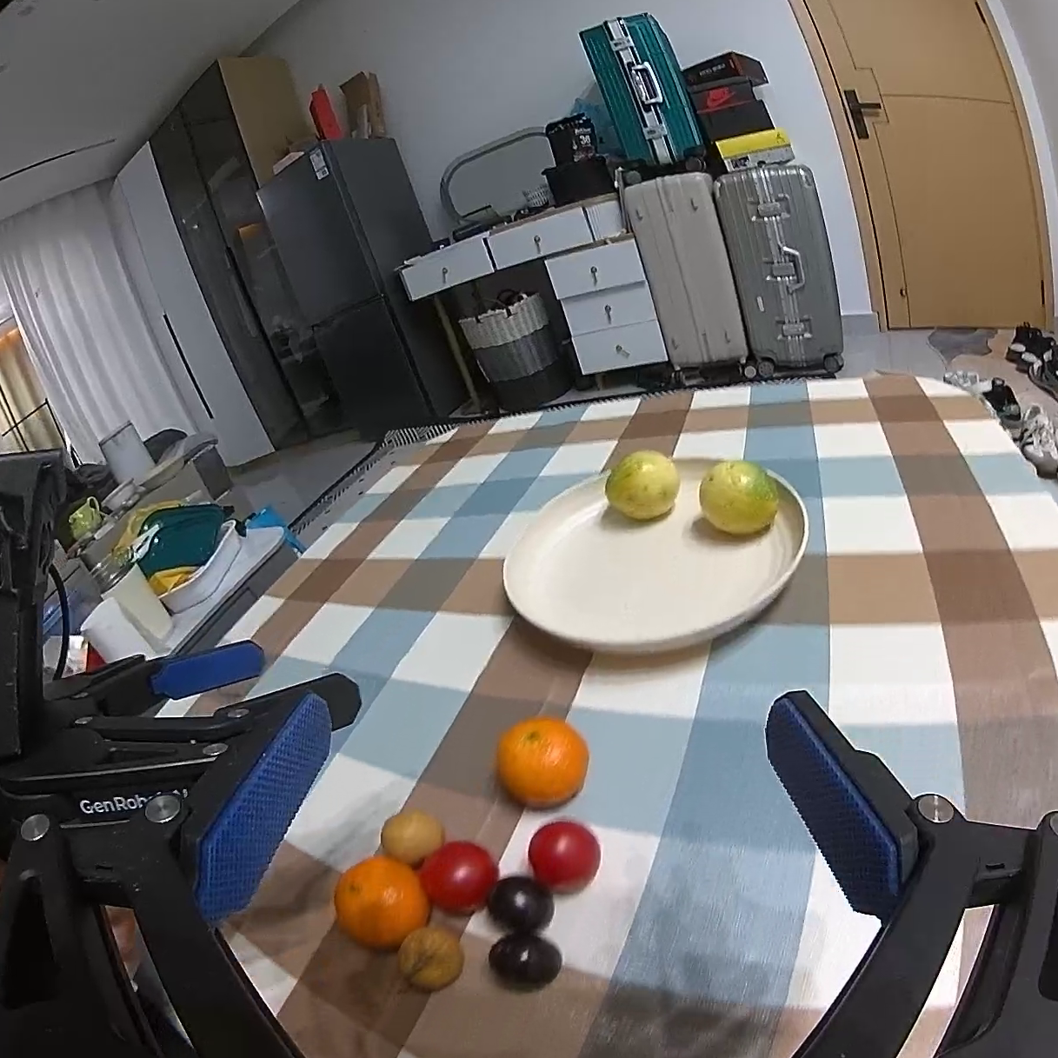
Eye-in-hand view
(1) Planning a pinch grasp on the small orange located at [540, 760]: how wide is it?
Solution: Roughly 41mm
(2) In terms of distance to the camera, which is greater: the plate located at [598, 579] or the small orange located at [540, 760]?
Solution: The plate
